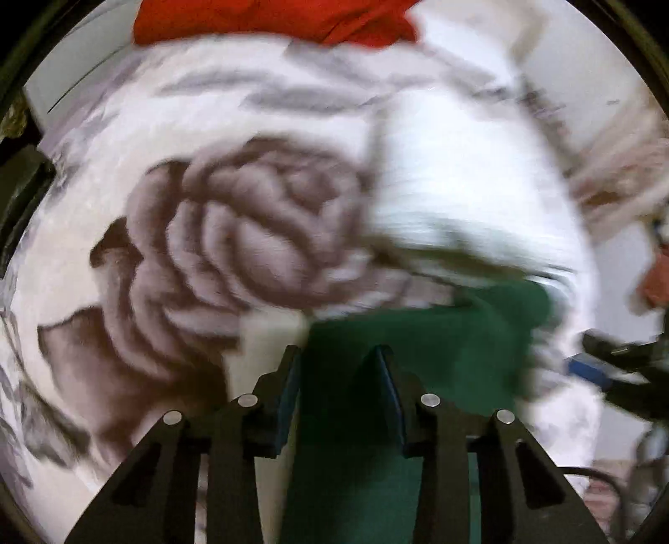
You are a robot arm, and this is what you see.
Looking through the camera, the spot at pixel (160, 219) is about 19.6 cm away.
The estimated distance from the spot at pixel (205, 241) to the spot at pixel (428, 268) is 20.5 cm.
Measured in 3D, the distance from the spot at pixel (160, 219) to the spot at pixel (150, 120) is 19.0 cm.
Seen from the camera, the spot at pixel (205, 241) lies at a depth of 20.3 cm.
